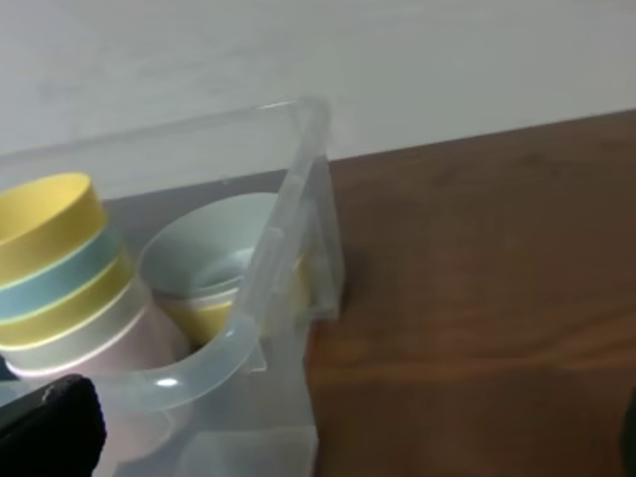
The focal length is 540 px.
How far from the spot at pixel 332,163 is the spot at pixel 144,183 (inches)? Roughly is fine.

That's roughly 10 in.

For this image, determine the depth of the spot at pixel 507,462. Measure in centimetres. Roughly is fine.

26 cm or so.

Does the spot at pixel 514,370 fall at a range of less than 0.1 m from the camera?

no

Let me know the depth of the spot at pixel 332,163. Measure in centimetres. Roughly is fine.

62 cm from the camera.

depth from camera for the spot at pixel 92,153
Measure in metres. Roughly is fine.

About 0.43 m.

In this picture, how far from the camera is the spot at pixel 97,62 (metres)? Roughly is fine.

0.61 m.

